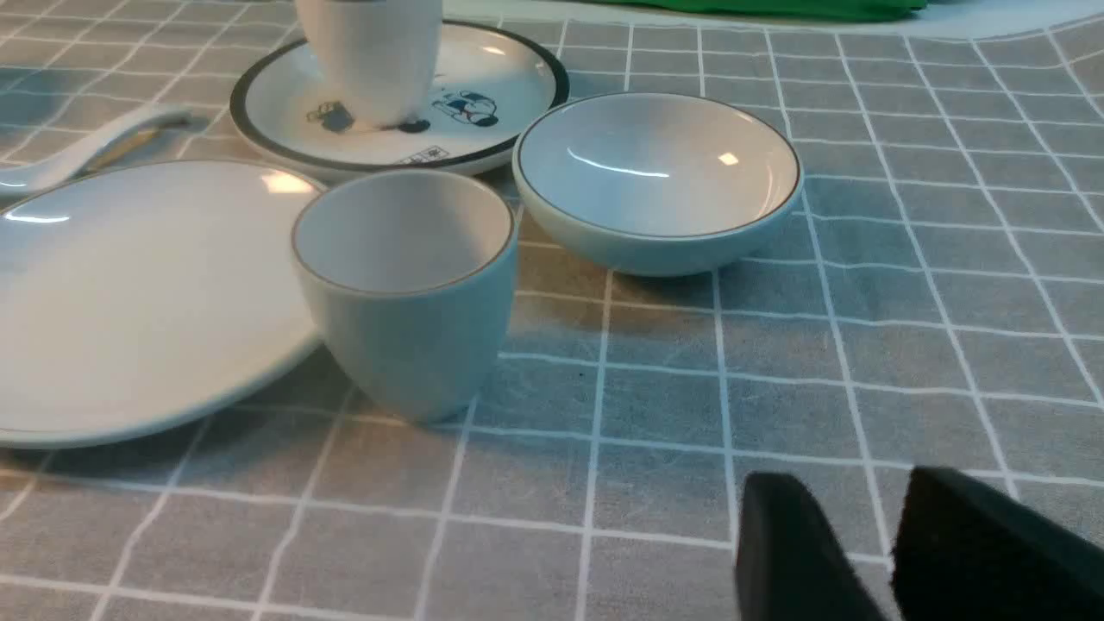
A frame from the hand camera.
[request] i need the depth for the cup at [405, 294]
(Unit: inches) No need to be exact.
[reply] 9
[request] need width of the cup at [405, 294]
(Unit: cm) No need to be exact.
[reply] 7
